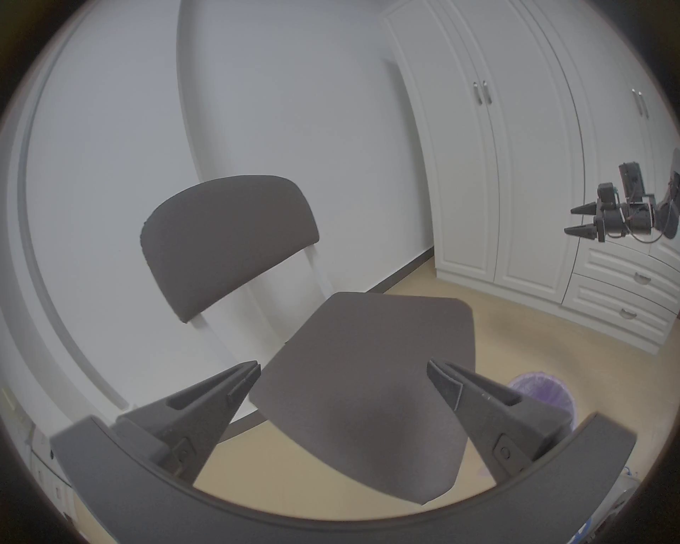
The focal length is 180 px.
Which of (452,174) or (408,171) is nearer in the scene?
(452,174)

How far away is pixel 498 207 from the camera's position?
675 mm

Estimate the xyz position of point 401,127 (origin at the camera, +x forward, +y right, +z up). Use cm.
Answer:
(97.4, 40.9, 94.5)

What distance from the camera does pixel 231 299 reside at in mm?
507

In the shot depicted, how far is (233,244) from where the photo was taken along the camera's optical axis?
30.7 cm

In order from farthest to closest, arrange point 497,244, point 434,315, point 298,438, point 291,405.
point 497,244, point 434,315, point 291,405, point 298,438

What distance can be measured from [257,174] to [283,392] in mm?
745

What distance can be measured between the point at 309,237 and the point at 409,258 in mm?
1044

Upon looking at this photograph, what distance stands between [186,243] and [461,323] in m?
0.512

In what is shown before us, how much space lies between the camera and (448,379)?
69 mm

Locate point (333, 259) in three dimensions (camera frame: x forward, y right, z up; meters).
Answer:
(0.958, -0.028, 0.068)

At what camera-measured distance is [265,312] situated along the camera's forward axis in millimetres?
810

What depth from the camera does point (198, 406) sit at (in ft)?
0.139

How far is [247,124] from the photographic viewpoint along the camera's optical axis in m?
0.571

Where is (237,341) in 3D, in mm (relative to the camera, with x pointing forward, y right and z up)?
(511, -320, -217)

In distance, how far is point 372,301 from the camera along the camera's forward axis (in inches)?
18.11

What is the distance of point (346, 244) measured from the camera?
978 mm

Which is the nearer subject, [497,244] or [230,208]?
[230,208]

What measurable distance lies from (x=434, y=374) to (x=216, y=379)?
0.105m

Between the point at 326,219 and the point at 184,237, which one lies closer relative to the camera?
the point at 184,237

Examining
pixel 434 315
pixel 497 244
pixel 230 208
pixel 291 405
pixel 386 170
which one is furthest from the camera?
pixel 386 170

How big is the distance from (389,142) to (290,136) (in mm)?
614

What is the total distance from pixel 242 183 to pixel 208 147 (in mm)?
469
